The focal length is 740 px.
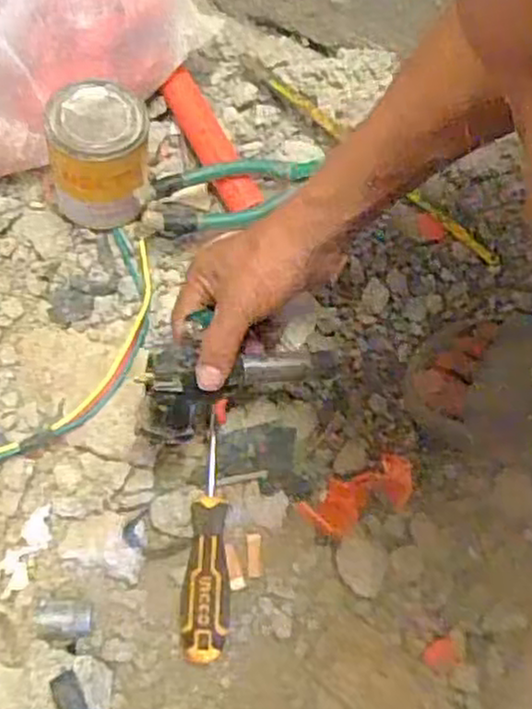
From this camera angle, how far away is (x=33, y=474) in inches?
22.20

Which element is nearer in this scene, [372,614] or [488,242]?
[372,614]

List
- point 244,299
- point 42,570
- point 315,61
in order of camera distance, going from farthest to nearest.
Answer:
point 315,61
point 42,570
point 244,299

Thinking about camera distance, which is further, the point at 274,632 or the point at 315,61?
the point at 315,61

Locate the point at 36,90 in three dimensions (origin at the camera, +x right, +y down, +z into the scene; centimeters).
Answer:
(-19.8, -22.7, 60.5)

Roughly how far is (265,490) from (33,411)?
0.19m

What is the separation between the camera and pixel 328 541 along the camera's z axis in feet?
1.88

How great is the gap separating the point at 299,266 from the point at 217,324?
2.66 inches

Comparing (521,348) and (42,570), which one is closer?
(42,570)

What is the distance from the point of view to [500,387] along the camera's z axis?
1.945ft

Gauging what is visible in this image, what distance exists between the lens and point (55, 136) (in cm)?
55.8

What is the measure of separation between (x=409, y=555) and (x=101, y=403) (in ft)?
0.84

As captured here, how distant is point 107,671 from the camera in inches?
20.26

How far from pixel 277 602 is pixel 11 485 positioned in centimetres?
21.3

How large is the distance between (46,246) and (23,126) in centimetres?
10.6

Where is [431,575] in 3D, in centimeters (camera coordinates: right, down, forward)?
(12.1, 16.1, 57.9)

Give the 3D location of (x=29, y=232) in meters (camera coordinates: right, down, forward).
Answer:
(-0.213, -0.110, 0.645)

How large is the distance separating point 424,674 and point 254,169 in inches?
16.08

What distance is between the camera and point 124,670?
530 millimetres

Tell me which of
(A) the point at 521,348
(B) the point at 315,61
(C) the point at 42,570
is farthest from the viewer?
(B) the point at 315,61

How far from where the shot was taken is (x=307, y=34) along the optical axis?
671mm

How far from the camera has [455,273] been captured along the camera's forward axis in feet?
2.11

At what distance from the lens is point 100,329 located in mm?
608
